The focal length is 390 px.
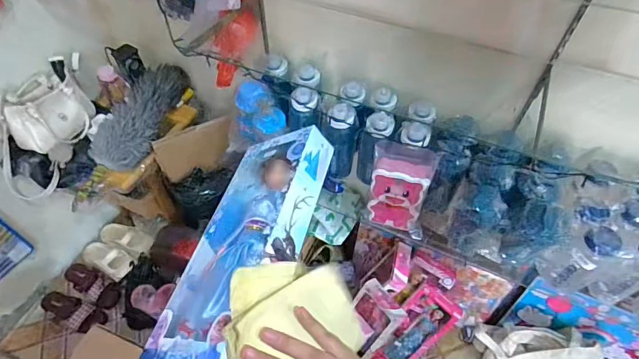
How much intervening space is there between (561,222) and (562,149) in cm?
16.3

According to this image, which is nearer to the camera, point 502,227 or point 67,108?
point 502,227

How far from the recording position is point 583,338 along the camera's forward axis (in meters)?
1.09

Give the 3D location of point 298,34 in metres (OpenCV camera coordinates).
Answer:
(-0.053, -0.368, 0.983)

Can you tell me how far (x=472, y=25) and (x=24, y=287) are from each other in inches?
63.56

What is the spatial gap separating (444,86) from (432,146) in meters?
0.15

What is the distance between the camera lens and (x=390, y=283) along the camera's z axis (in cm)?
115.8

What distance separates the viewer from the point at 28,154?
1083 millimetres

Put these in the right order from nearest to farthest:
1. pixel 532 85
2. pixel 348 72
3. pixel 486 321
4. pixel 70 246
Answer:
pixel 532 85 → pixel 348 72 → pixel 486 321 → pixel 70 246

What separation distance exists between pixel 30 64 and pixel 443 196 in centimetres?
117.6

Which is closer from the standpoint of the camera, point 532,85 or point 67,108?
point 532,85

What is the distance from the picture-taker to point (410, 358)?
1205 mm

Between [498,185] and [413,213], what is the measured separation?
19.3 cm

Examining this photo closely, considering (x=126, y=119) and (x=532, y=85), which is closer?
(x=532, y=85)

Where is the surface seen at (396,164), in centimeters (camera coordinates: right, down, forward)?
(16.9, -3.3, 85.2)

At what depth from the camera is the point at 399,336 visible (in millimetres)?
1211

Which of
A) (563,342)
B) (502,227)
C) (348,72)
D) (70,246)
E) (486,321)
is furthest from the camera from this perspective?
(70,246)

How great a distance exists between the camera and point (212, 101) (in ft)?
4.53

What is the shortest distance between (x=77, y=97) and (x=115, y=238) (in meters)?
0.67

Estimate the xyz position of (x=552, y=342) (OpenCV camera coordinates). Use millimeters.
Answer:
(678, 474, 1122)

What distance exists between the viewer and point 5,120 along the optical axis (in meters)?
1.02

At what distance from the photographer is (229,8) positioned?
823 millimetres

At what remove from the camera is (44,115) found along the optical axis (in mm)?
1075
